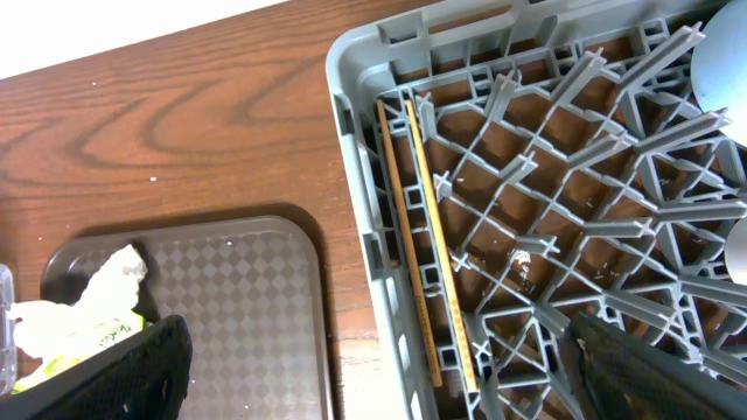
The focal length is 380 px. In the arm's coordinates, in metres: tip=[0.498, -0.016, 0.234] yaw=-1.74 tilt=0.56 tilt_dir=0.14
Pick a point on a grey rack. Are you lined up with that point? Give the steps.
Grey rack: at (526, 175)
Where the gripper would land: (422, 279)
Error right in the picture ≈ 0.087 m
Error up in the picture ≈ 0.086 m
Picture right, in the arm's axes = (cos(yaw), sin(yaw)) = (cos(-1.74), sin(-1.74)) = (-0.168, -0.986)
Picture up, in the arm's axes = (-sin(yaw), cos(yaw)) = (0.986, -0.168)
Move = error right · picture right + error up · picture up = 0.087 · (-0.168, -0.986) + 0.086 · (0.986, -0.168) = (0.070, -0.100) m
New position = tip + move = (0.498, -0.016) + (0.070, -0.100) = (0.568, -0.116) m
Distance to move = √(0.070² + (-0.100)²) = 0.122 m
Lined up (within 0.02 m)? 0.122 ≥ 0.02, so no
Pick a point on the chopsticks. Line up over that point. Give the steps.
Chopsticks: at (437, 233)
Where the gripper would land: (422, 279)
Error right in the picture ≈ 0.013 m
Error up in the picture ≈ 0.037 m
Picture right, in the arm's axes = (cos(yaw), sin(yaw)) = (cos(-1.74), sin(-1.74)) = (-0.168, -0.986)
Picture up, in the arm's axes = (-sin(yaw), cos(yaw)) = (0.986, -0.168)
Move = error right · picture right + error up · picture up = 0.013 · (-0.168, -0.986) + 0.037 · (0.986, -0.168) = (0.034, -0.019) m
New position = tip + move = (0.498, -0.016) + (0.034, -0.019) = (0.532, -0.035) m
Distance to move = √(0.034² + (-0.019)²) = 0.039 m
Lined up already (within 0.02 m)? 0.039 ≥ 0.02, so no
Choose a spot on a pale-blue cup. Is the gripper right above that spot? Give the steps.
Pale-blue cup: at (721, 58)
Where the gripper would land: (422, 279)
Error right in the picture ≈ 0.191 m
Error up in the picture ≈ 0.143 m
Picture right, in the arm's axes = (cos(yaw), sin(yaw)) = (cos(-1.74), sin(-1.74)) = (-0.168, -0.986)
Picture up, in the arm's axes = (-sin(yaw), cos(yaw)) = (0.986, -0.168)
Move = error right · picture right + error up · picture up = 0.191 · (-0.168, -0.986) + 0.143 · (0.986, -0.168) = (0.109, -0.212) m
New position = tip + move = (0.498, -0.016) + (0.109, -0.212) = (0.607, -0.228) m
Distance to move = √(0.109² + (-0.212)²) = 0.238 m
Lined up (within 0.02 m)? 0.238 ≥ 0.02, so no
